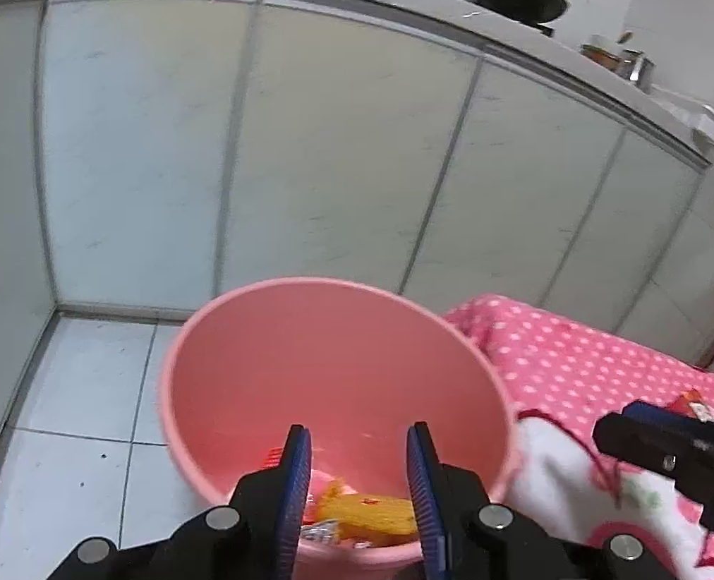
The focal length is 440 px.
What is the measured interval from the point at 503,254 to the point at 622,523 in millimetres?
788

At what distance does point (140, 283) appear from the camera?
82.5 centimetres

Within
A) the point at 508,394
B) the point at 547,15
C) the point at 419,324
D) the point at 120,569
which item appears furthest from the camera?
the point at 547,15

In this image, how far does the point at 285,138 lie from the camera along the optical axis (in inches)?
28.25

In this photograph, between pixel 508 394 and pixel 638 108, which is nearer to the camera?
pixel 508 394

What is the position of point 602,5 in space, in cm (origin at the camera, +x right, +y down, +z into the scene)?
(83.9, -101.5, 109.6)

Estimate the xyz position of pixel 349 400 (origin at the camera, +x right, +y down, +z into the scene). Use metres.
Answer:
(-0.007, 0.098, 0.378)

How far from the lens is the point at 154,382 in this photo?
0.775 metres

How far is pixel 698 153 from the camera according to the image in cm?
84.4

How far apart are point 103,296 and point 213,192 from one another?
34.9 centimetres

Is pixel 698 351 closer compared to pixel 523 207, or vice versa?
pixel 698 351

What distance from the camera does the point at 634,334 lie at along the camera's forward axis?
1131mm

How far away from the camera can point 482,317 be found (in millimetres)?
368

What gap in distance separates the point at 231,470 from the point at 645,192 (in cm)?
109.1

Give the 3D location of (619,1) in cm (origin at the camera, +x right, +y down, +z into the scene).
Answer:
(92.0, -105.7, 108.2)

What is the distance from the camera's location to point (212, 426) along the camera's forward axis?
0.299m

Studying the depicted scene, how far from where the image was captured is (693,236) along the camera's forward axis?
0.939 meters

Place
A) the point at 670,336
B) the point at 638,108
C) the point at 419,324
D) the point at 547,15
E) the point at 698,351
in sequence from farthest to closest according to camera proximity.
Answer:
the point at 670,336, the point at 547,15, the point at 638,108, the point at 698,351, the point at 419,324

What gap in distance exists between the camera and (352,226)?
2.775 feet

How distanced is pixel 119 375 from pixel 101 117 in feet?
1.615

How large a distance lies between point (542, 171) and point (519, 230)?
0.147 metres

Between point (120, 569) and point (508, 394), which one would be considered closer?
point (120, 569)

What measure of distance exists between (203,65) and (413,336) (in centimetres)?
57.1
